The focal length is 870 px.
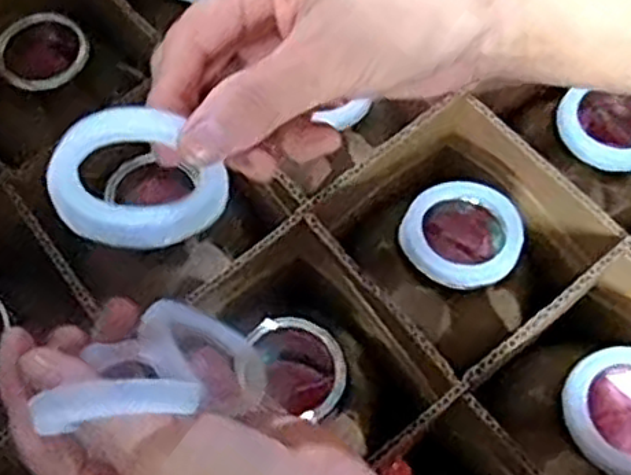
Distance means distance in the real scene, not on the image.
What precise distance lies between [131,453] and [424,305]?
0.224 meters

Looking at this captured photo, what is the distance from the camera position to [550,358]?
49.5cm

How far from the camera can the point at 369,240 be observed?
0.489 meters

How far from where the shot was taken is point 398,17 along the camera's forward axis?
0.276 meters

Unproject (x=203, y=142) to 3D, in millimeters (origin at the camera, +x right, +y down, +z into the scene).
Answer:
(-35, -30, 268)

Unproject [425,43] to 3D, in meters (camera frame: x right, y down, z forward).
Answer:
(0.035, -0.062, 0.280)

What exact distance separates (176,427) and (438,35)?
0.152 metres

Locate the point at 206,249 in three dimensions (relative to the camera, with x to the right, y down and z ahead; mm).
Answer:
(-60, 6, 472)

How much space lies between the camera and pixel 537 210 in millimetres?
483

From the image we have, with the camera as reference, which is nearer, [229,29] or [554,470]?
[229,29]

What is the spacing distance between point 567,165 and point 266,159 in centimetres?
23.6

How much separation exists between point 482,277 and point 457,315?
5.8 cm

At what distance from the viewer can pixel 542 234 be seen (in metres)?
0.491

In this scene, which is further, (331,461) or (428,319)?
(428,319)

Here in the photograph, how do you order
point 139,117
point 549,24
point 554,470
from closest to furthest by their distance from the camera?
point 139,117 → point 549,24 → point 554,470

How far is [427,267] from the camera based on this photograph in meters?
0.430

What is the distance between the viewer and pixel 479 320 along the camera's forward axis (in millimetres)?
480

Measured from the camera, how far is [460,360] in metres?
0.478

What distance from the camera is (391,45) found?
0.278 meters

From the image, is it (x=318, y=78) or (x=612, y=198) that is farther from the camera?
(x=612, y=198)

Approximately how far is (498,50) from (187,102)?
0.109 m

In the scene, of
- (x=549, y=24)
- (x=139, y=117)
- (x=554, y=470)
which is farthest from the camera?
(x=554, y=470)

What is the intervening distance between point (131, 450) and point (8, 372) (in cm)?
5.4
